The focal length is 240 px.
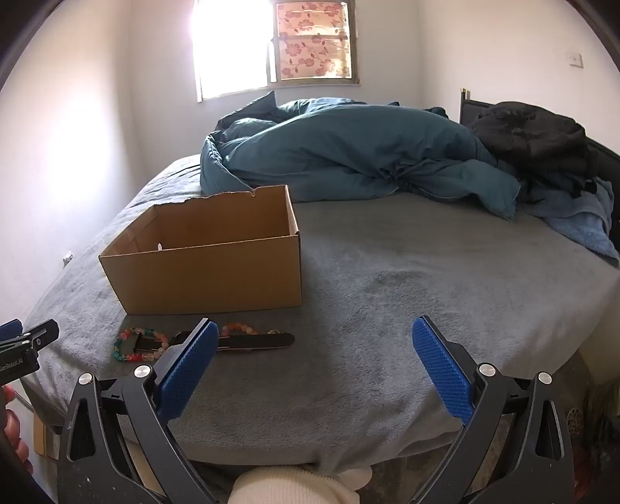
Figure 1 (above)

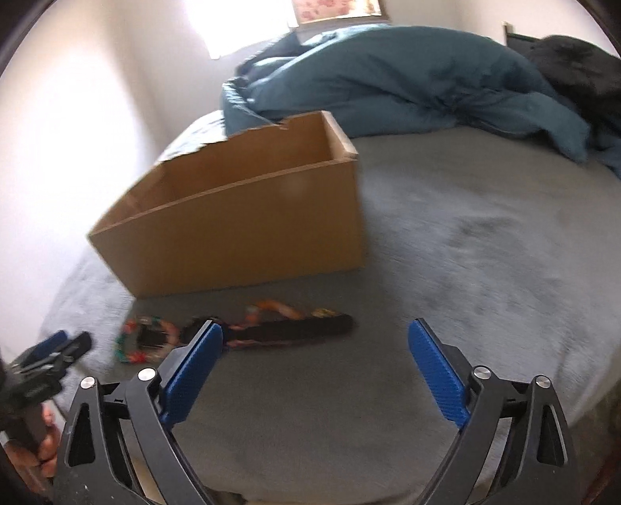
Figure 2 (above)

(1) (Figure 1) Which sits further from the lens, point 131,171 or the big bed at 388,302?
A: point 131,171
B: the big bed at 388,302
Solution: A
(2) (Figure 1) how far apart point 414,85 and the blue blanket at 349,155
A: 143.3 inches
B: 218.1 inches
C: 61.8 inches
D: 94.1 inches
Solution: D
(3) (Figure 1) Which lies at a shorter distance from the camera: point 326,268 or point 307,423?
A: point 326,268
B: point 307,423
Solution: B
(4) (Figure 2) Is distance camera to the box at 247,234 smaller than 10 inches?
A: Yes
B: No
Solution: A
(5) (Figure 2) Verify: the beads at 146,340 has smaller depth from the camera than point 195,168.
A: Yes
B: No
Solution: A
